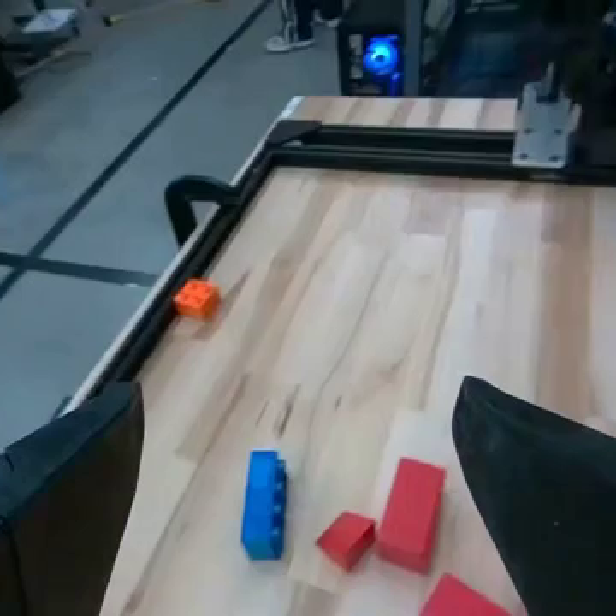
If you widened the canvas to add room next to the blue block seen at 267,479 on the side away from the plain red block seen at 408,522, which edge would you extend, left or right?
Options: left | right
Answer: left
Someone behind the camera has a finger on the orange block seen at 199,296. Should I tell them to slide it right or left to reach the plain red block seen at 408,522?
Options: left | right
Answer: right
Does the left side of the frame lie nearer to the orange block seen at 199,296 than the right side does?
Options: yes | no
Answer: yes
